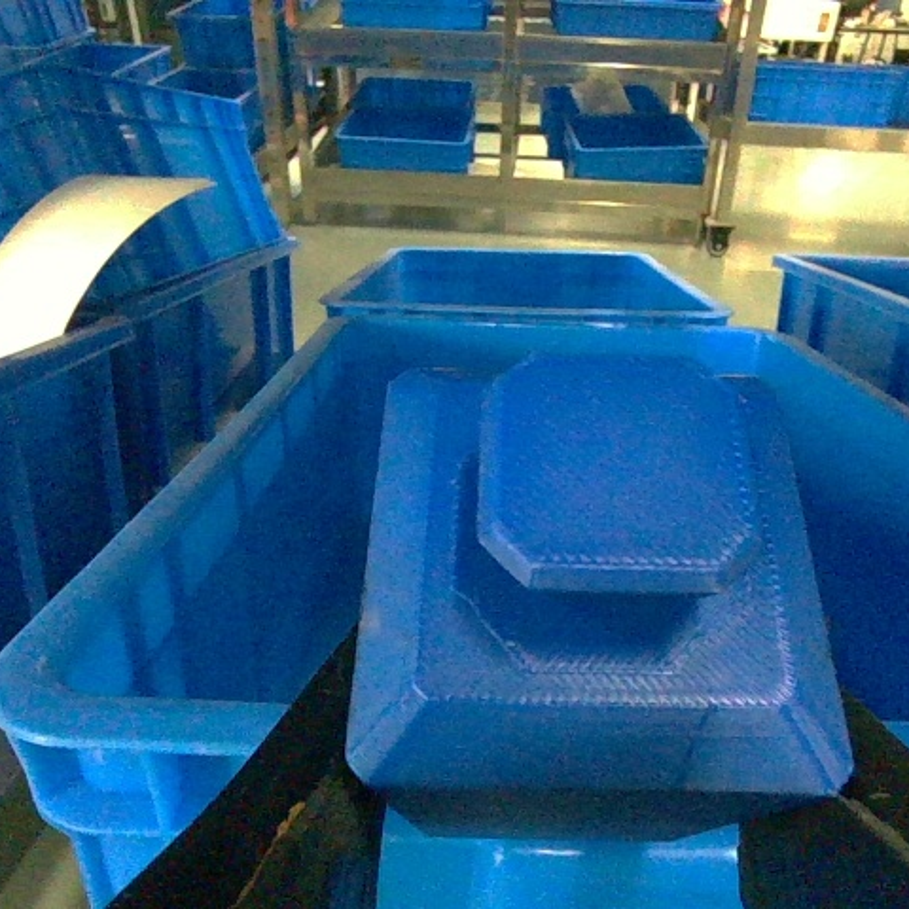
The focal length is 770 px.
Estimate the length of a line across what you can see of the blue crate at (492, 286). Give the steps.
Physical size ≈ 31.7 cm
Opposite edges: (345, 283), (698, 291)
Size in the image = √((698 − 345)² + (291 − 283)²) = 353 px
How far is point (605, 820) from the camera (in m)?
0.07
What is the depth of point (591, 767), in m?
0.07
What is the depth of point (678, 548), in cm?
5.9
